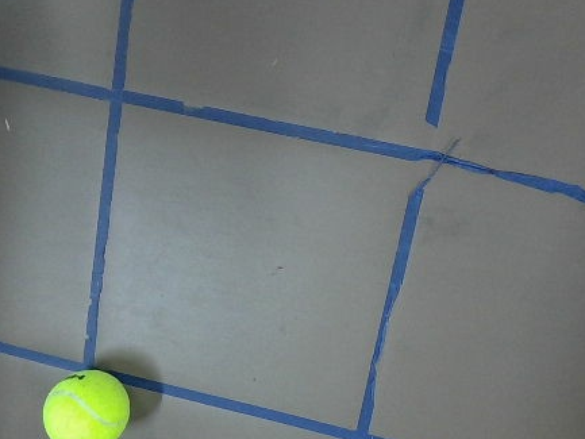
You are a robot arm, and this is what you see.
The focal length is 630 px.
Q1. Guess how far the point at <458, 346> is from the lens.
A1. 47.0 centimeters

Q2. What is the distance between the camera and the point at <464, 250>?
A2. 45.9 centimeters

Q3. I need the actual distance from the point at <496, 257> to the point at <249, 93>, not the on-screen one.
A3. 22.1 centimeters

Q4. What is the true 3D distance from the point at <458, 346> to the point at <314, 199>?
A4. 15.8 centimeters

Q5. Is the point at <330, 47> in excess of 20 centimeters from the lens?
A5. yes

